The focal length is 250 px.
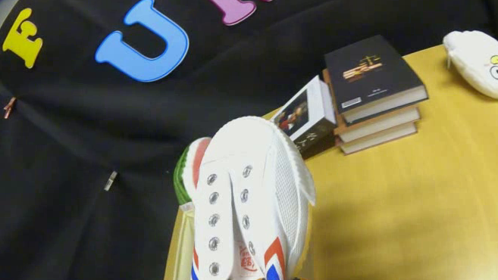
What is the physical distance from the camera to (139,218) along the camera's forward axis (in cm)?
106.4

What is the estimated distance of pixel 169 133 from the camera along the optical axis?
3.421 ft

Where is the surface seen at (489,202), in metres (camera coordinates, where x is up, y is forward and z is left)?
(-0.086, 0.227, -0.354)

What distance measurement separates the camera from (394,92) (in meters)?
0.36

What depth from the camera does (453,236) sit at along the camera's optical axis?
243 millimetres

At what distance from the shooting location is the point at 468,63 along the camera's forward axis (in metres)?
0.32

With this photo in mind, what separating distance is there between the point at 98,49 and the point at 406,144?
1030 mm

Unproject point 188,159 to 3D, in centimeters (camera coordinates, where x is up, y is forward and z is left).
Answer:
(-6.1, 73.0, 18.2)

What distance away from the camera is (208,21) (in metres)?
0.71

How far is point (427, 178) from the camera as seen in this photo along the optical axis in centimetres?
33.8

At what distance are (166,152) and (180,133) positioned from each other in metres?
0.15

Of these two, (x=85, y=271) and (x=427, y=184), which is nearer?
(x=427, y=184)

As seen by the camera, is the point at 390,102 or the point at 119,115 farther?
the point at 119,115

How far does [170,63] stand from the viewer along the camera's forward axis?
828mm

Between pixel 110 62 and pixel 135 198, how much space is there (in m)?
0.74

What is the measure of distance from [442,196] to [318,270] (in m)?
0.26

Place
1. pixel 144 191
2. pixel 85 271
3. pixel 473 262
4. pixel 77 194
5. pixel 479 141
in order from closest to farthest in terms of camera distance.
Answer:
pixel 473 262 < pixel 479 141 < pixel 85 271 < pixel 77 194 < pixel 144 191

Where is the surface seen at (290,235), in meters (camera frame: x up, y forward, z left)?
(-0.058, 0.123, -0.022)

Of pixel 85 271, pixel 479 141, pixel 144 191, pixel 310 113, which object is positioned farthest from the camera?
pixel 144 191

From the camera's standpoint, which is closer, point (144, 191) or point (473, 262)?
point (473, 262)

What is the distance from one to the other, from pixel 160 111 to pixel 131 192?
506 millimetres

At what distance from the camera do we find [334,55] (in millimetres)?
594

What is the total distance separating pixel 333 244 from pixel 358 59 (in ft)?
1.51
